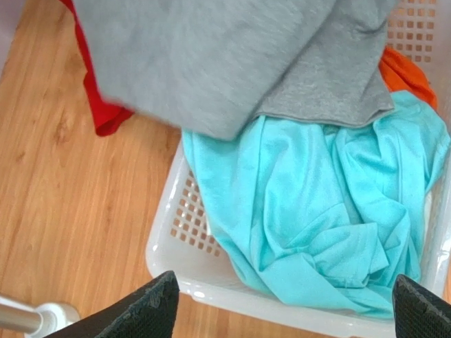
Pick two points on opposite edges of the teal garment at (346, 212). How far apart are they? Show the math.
Real span ≈ 18.9 cm
Edge pixels: (215, 236), (424, 199)
Apparent span = √((424 − 215)² + (236 − 199)²) = 212 px
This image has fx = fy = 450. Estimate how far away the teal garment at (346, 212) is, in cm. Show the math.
Depth = focal length × real span ÷ apparent span = 450 × 18.9 ÷ 212 = 40.1 cm
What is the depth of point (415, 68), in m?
0.484
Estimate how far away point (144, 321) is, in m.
0.115
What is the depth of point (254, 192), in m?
0.396
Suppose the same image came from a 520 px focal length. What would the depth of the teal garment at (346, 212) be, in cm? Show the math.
Depth = focal length × real span ÷ apparent span = 520 × 18.9 ÷ 212 = 46.4 cm
